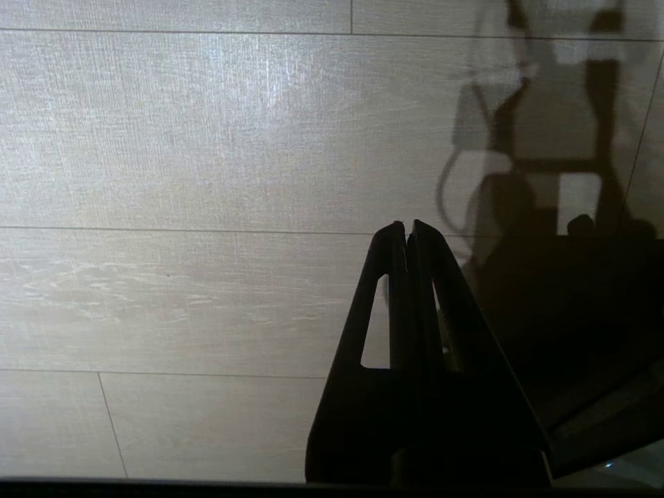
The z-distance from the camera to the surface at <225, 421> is 61.3 cm.
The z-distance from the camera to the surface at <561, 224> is 46.0 cm.
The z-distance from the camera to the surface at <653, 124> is 41.1 cm.
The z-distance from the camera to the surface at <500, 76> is 41.0 cm.
